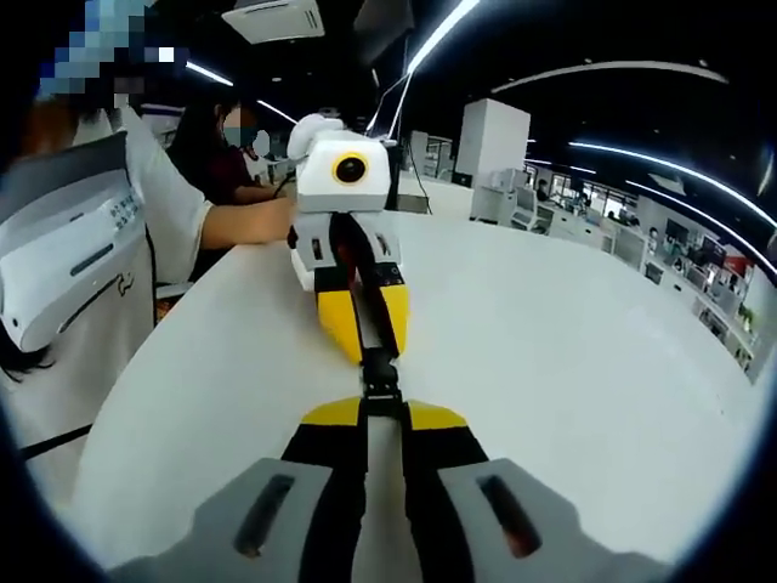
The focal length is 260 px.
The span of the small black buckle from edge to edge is 20 millimetres.
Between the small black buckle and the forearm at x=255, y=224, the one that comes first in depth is the small black buckle.
